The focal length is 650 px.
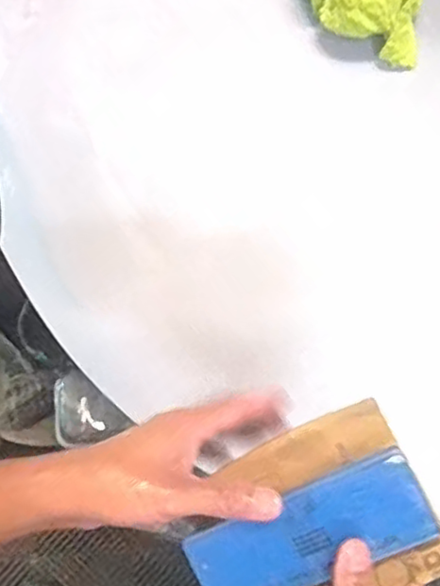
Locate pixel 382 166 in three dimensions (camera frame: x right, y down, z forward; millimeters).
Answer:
(157, -121, 658)

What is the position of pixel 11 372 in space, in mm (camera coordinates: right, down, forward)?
(-377, 144, 1157)

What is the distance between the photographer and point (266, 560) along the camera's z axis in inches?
15.29

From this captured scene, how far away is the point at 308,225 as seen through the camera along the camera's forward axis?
0.657 metres

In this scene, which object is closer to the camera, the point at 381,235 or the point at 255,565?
the point at 255,565

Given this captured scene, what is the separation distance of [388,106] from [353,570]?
454 mm

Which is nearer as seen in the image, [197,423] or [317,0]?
[197,423]

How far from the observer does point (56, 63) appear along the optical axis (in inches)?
26.39

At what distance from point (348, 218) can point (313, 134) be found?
9.0 cm

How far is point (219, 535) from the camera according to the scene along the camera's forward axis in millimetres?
392

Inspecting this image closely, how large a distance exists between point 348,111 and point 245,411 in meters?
0.359

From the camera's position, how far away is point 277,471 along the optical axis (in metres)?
0.411

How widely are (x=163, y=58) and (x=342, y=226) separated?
0.244 metres

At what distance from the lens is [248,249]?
65.3 centimetres

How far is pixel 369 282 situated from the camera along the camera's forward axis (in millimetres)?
650

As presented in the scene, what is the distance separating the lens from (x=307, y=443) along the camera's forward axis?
16.16 inches

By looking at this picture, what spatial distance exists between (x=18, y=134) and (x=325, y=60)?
0.313m

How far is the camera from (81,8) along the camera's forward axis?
0.663 m

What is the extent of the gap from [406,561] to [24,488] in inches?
9.04

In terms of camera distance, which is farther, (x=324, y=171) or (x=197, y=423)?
(x=324, y=171)

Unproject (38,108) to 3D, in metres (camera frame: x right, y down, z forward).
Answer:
(-0.184, -0.184, 0.670)
